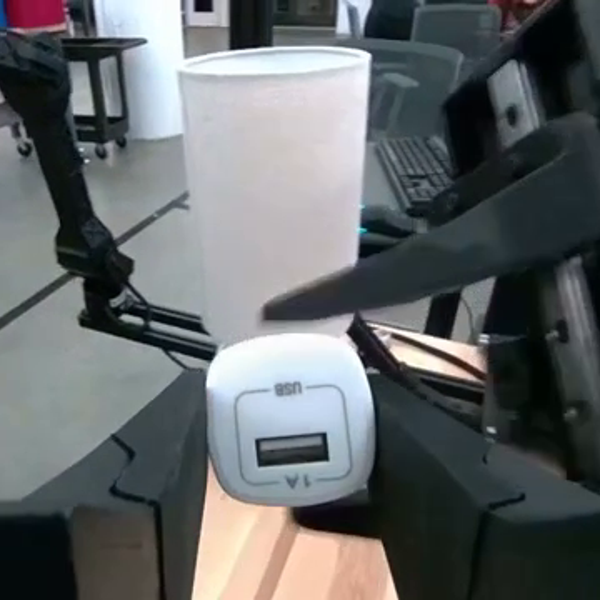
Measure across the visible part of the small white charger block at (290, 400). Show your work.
Real size ≈ 3.0 cm
Endpoints: (290, 334), (290, 505)
Size in pixels = 505 - 334 = 171 px
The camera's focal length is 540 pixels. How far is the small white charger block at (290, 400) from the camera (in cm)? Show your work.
Distance = focal length * real size / size in pixels = 540 * 3.0 / 171 = 9.5 cm
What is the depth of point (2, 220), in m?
3.463
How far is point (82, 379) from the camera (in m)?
2.130
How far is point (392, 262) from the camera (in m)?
0.134
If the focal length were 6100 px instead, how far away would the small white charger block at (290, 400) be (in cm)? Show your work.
Distance = focal length * real size / size in pixels = 6100 * 3.0 / 171 = 107.0 cm
